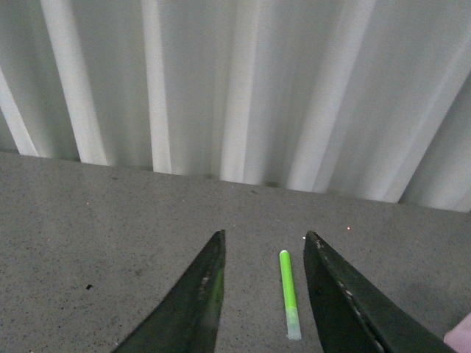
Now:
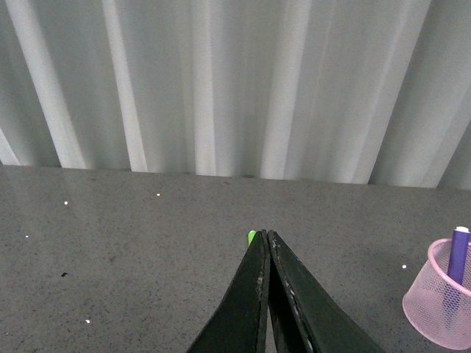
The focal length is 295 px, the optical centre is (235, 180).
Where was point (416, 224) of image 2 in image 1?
[452, 253]
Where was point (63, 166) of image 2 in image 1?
[83, 161]
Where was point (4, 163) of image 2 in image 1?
[21, 153]
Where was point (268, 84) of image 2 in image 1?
[309, 94]
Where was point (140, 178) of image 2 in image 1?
[163, 180]
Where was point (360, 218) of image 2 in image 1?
[394, 241]
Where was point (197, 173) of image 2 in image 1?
[222, 178]
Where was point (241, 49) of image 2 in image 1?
[285, 55]
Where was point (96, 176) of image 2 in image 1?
[117, 175]
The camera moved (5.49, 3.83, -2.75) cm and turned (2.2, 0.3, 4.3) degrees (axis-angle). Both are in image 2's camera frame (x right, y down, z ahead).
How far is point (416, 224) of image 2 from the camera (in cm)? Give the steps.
Same point in image 1: (452, 253)
Lens distortion: small
Corrected for the turn = (452, 253) rotated by (-2.2, -0.3, -4.3) degrees = (457, 248)
Disparity in x = 457 - 416 = 41 px
Pixels from centre = 457 - 235 = 222 px
Depth = (focal length * move right - pixels from centre * move ahead) / disparity = (295 * 5.49 - 222 * (-2.75)) / 41 = (1619.55 - (-610.5)) / 41 = 2230.05 / 41 = 54.4 cm
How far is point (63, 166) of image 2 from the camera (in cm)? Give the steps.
Same point in image 1: (83, 161)
Lens distortion: small
Corrected for the turn = (83, 161) rotated by (-2.2, -0.3, -4.3) degrees = (81, 184)
Disparity in x = 81 - 63 = 18 px
Pixels from centre = 81 - 235 = -154 px
Depth = (focal length * move right - pixels from centre * move ahead) / disparity = (295 * 5.49 - (-154) * (-2.75)) / 18 = (1619.55 - 423.5) / 18 = 1196.05 / 18 = 66.4 cm
